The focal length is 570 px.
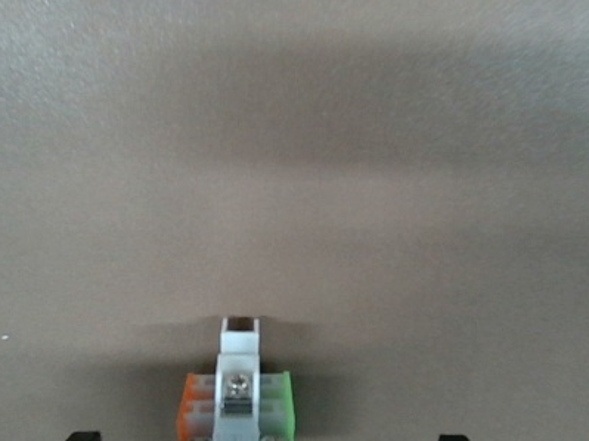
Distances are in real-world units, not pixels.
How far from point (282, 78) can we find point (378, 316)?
7.5cm

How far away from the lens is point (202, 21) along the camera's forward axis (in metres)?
0.149

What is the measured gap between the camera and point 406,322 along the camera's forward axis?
17.4cm

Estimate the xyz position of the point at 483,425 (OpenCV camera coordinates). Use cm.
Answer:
(6.3, 6.8, 18.5)

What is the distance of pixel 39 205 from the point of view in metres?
0.158

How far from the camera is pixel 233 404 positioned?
0.139 meters

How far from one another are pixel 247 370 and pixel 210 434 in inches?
0.77

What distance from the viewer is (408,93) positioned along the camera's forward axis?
15.7 centimetres

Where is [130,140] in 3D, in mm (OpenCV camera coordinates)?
(-44, -21, 155)

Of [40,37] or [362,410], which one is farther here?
[362,410]

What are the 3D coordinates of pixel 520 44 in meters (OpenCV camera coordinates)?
(0.061, -0.047, 0.155)

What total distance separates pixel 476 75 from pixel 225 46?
0.222 ft

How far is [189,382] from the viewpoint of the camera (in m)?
0.161

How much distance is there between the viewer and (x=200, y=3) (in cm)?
14.8

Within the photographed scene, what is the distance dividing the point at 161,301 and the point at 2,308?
0.045 meters

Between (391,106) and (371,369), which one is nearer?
(391,106)

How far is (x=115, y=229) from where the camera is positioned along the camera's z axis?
16.1 cm

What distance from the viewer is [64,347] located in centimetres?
16.9

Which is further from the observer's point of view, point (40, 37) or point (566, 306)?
point (566, 306)

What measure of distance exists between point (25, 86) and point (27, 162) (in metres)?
0.020

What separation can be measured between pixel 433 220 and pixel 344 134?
0.119 ft
